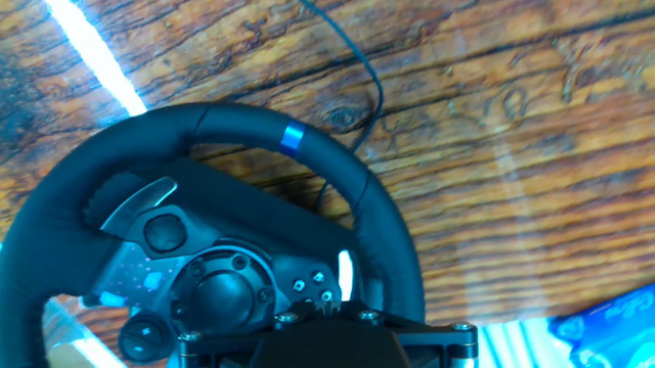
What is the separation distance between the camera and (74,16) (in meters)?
0.302

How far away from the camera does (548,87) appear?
0.283 metres

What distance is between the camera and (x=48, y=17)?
1.003ft

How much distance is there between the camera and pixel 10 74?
0.332 meters

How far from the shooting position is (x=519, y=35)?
270mm

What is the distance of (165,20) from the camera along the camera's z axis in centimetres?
29.4

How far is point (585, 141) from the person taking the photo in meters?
0.298

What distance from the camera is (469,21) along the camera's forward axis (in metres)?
0.270

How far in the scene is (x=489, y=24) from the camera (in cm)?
26.9
